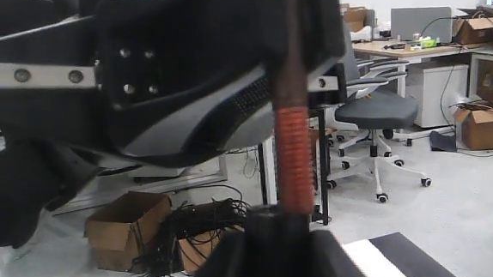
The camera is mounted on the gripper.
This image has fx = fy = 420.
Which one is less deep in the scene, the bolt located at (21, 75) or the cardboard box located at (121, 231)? bolt
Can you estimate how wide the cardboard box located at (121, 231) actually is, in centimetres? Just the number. 33.5
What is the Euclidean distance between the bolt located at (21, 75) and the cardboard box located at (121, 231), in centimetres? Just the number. 200.3
